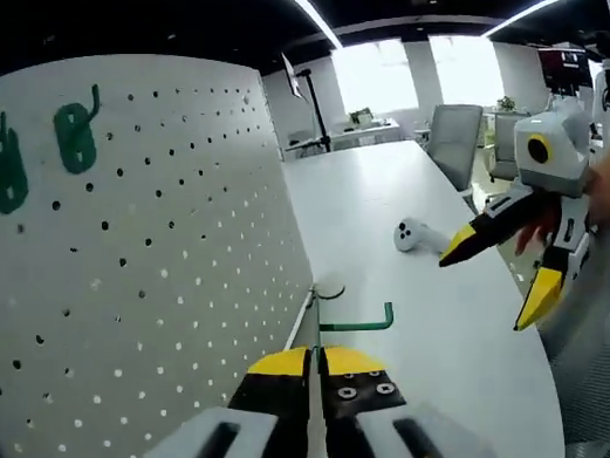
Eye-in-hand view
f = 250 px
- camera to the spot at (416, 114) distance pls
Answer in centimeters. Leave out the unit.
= 464.0
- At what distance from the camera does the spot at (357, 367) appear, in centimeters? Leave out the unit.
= 7.8
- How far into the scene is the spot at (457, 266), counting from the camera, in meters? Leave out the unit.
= 0.373
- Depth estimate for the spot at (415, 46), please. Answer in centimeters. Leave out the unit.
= 396.0
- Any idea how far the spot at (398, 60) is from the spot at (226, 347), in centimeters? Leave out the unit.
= 591.0
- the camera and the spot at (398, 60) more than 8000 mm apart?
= no
